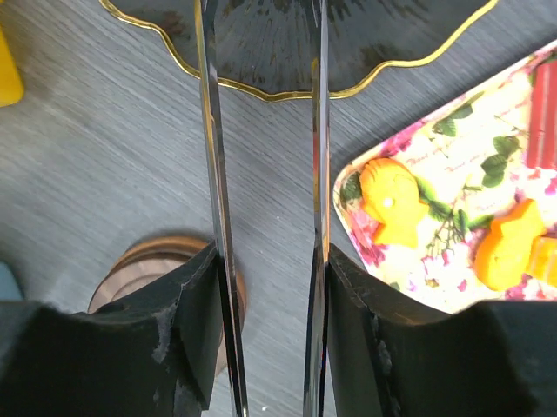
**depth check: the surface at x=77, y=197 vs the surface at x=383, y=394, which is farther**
The surface at x=77, y=197.

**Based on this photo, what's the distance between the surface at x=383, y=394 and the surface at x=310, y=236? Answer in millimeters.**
Approximately 163 millimetres.

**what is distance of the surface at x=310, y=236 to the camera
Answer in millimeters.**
Approximately 228 millimetres.

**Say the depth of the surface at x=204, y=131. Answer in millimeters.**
Approximately 208 millimetres.

